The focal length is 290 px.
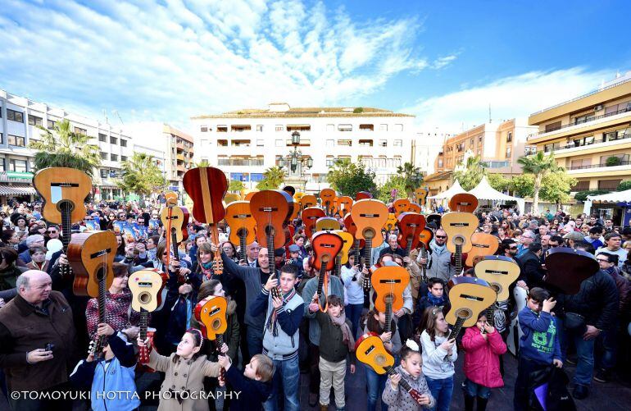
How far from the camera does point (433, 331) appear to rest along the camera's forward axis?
346 cm

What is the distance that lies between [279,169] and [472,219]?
23.1m

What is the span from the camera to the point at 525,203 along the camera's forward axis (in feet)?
105

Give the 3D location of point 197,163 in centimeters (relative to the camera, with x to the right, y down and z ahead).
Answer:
(-1928, -685, 4684)

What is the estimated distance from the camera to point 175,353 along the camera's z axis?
2.88m

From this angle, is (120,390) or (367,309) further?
(367,309)

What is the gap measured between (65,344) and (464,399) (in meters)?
5.09

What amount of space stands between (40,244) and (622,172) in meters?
42.5

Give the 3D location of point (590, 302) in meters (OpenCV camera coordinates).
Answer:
(4.03, 1.42, 4.19)

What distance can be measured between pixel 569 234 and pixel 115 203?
31.6 metres

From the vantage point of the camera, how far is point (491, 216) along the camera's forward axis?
15.8 metres

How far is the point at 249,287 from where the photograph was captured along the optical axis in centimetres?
400

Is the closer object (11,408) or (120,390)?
(120,390)

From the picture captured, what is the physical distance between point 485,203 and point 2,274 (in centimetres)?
3477

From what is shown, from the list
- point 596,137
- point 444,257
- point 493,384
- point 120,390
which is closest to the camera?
point 120,390

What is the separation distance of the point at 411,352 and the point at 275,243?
2.28 metres

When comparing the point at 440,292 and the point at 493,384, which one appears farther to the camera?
the point at 440,292

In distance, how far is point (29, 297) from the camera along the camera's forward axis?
9.20 feet

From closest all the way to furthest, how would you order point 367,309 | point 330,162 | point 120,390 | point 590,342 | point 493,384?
point 120,390, point 493,384, point 590,342, point 367,309, point 330,162

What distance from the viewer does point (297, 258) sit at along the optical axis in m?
5.88

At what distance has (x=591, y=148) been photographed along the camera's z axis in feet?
104

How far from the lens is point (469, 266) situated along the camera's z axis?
5.27 m

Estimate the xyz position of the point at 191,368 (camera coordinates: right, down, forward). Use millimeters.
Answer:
(-1217, 1598, 2801)
